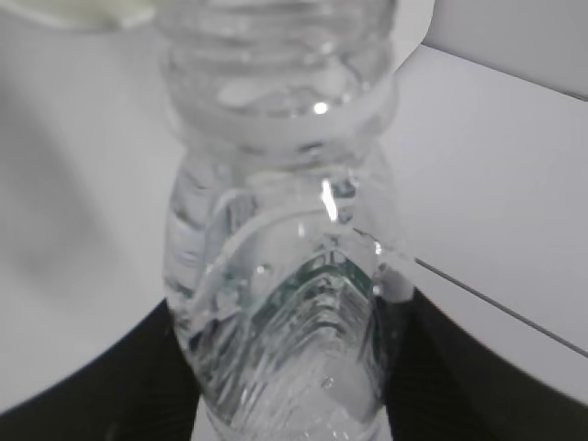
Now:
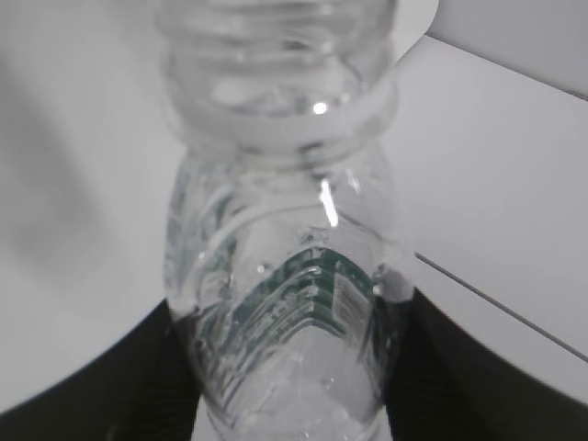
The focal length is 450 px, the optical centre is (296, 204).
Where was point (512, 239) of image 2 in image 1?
[513, 243]
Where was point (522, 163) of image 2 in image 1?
[521, 167]
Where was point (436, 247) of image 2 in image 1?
[438, 253]
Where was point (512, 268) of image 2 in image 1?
[514, 272]
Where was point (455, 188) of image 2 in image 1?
[455, 194]
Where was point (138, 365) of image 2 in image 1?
on the gripper
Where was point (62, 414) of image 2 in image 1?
on the gripper
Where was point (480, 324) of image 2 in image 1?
[484, 329]
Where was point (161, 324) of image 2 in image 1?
on the gripper
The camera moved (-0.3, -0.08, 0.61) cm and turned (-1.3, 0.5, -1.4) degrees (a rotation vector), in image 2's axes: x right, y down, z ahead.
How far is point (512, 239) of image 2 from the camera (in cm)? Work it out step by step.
Match in image 1: (513, 243)
Lens distortion: small
With the camera's turn undone = (513, 243) rotated by (1.3, -0.5, 1.4) degrees = (507, 238)
Parallax in x = 507 - 512 = -5 px, too small to triangulate
Depth ≈ 51.6 cm
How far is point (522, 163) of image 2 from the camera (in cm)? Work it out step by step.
Match in image 1: (521, 167)
Lens distortion: small
With the camera's turn undone = (521, 167) rotated by (1.3, -0.5, 1.4) degrees = (518, 162)
Parallax in x = 518 - 522 = -4 px, too small to triangulate
Depth ≈ 57.7 cm
